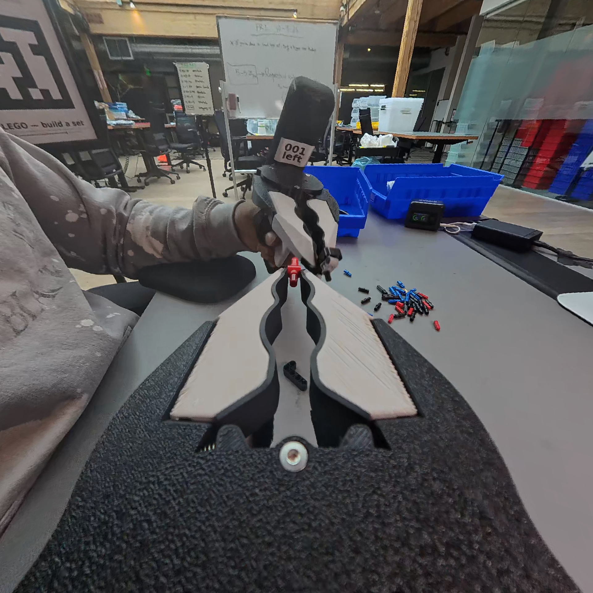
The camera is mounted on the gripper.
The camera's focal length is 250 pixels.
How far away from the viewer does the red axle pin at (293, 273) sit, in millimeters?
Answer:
The red axle pin at (293, 273) sits about 146 mm away.
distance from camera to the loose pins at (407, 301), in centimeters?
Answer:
It's about 34.8 cm away.
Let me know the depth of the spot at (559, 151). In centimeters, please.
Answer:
The spot at (559, 151) sits about 364.5 cm away.
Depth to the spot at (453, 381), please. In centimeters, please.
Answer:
24.6 cm or so.
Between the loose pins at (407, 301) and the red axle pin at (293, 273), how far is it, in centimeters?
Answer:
The distance is about 25.7 cm.
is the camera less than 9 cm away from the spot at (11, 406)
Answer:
No
